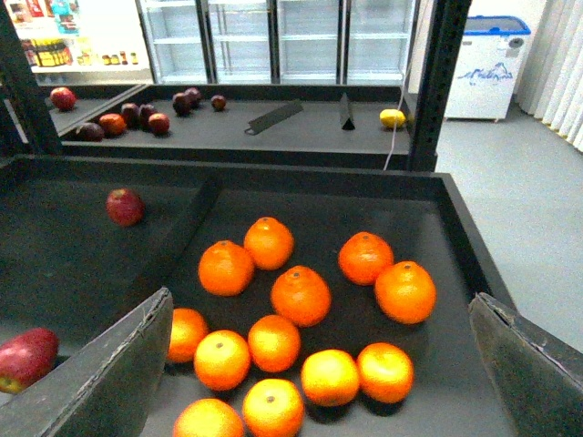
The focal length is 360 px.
Let me know the depth of point [277, 374].
Depth: 51.0 cm.
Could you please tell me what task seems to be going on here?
Picking or sorting fruit
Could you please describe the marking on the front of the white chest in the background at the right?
It has a blue, mountain-like drawing on its front.
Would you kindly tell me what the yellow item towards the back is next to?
The yellow item is next to a dark, wedge-shaped divider on the back display.
Work out how far point [291, 279] is from the camera's viewpoint.
About 56.3 cm.
Which is nearer to us in this shot, point [533, 327] or the black post at [438, 82]?
The nearer one is point [533, 327].
